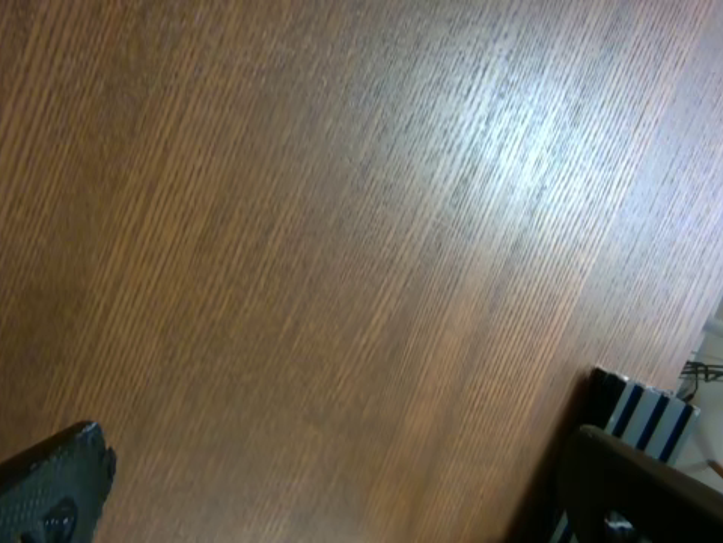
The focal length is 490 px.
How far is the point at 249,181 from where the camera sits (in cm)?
19.7

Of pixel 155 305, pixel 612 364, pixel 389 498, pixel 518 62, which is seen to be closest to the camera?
pixel 155 305

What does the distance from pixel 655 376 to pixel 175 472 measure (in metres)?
0.267

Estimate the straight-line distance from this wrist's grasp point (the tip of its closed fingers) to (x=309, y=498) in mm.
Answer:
163

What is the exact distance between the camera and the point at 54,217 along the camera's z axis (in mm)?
178

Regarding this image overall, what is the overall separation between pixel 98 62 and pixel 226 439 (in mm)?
163

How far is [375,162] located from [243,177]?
0.188 ft

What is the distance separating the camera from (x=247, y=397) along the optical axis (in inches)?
8.53

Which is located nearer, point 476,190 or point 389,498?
point 476,190

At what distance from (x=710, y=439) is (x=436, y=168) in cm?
170.5

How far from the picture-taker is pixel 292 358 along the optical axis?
0.219m

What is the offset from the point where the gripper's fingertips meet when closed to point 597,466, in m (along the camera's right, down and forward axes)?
(0.046, -0.001, -0.009)

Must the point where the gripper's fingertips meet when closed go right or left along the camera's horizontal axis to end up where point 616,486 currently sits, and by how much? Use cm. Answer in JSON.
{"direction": "right", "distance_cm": 4.7}

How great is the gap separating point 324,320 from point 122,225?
0.305 feet

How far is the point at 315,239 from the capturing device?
211 mm

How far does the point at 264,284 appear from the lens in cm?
20.8

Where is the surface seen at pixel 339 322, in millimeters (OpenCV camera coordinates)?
(-10, 23, 223)

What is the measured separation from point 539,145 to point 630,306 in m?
0.108

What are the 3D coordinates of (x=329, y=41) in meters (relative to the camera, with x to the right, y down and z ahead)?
(-0.013, -0.093, 0.196)

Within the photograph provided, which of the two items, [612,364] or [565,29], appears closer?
[565,29]

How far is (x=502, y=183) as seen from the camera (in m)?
0.234

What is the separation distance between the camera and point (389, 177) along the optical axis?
216mm

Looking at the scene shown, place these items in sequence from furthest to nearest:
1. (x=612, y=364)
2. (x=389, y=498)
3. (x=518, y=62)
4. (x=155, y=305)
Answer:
(x=612, y=364)
(x=389, y=498)
(x=518, y=62)
(x=155, y=305)

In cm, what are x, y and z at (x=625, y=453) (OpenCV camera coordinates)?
(4.2, 2.9, 8.1)

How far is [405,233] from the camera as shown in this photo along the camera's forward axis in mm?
224

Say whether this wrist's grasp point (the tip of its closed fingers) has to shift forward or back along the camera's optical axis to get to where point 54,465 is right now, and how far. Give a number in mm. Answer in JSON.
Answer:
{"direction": "back", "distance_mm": 20}
